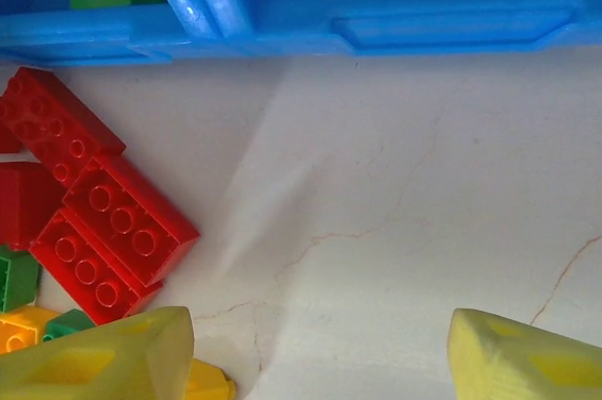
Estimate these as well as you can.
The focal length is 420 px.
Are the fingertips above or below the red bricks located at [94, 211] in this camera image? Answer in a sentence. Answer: The fingertips appear below the red bricks located at [94, 211] in the camera image.
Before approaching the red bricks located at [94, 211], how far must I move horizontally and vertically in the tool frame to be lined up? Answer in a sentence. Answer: Aligning the claw with the red bricks located at [94, 211] in the gripper's frame takes 11.4 cm to the left and 3.7 cm down.
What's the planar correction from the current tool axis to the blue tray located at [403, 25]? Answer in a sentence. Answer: Aligning the claw with the blue tray located at [403, 25] in the gripper's frame takes 2.8 cm to the right and 5.5 cm up.
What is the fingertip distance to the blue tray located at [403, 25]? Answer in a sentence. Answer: From the end effector fingertips to the blue tray located at [403, 25] it is 10.2 cm.
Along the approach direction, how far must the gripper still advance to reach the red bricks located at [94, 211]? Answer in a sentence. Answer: Projected onto the approach axis, the distance from the fingertips to the red bricks located at [94, 211] comes to 11.0 cm.
